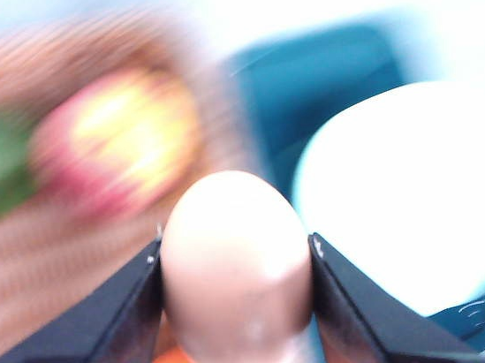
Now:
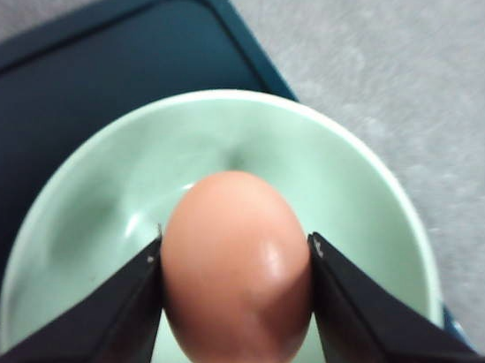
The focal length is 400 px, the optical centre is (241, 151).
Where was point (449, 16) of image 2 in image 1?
out of view
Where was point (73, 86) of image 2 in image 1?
[301, 83]
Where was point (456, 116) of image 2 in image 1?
out of view
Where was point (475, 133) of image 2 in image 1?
out of view
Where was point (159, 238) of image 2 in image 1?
on the gripper
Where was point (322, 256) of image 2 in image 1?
on the gripper
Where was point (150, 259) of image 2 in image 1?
on the gripper
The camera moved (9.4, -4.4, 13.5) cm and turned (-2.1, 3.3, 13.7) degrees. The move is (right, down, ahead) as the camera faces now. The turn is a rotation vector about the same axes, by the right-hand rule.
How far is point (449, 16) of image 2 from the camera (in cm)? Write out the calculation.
Match in image 1: out of view, so can't triangulate
Estimated depth ≈ 25.1 cm
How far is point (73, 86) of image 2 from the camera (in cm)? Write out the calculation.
Match in image 1: (301, 83)
Lens distortion: small
Without the rotation = (301, 83) rotated by (2.1, -3.3, -13.7) degrees = (259, 59)
Parallax in x = 259 − 73 = 186 px
Pixels from centre = 259 − 241 = 18 px
Depth = (focal length × move right − pixels from centre × move ahead) / parallax = (400 × 9.4 − 18 × 13.5) / 186 = (3760 − 243) / 186 = 3517 / 186 = 18.9 cm
